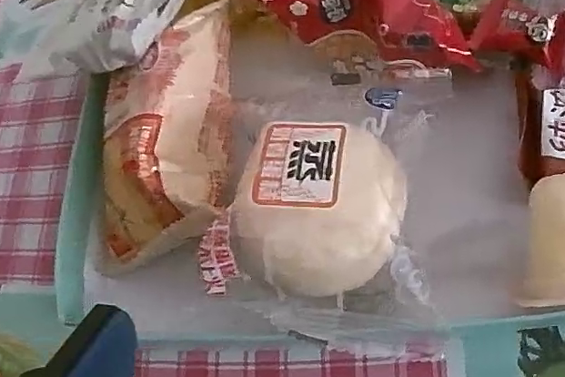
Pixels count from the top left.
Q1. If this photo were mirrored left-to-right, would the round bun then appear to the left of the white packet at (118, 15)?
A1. yes

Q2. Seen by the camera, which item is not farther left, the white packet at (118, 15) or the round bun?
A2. the round bun

